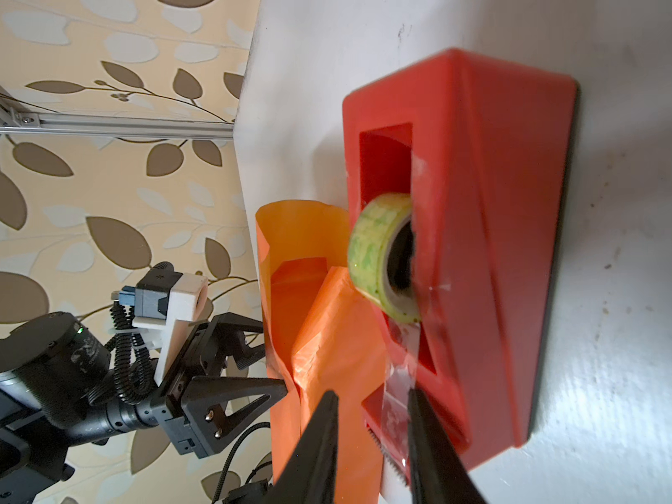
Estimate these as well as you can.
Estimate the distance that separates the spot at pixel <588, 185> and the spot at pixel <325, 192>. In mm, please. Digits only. 233
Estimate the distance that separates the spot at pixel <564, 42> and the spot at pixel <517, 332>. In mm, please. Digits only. 101
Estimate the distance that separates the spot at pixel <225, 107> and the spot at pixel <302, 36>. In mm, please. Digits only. 505
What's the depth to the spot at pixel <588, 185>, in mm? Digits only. 91
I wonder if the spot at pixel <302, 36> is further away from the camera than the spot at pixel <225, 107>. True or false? false
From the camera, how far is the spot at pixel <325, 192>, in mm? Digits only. 298
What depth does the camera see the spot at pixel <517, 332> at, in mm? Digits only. 100
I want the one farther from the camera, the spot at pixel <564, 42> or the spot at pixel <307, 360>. spot at pixel <307, 360>
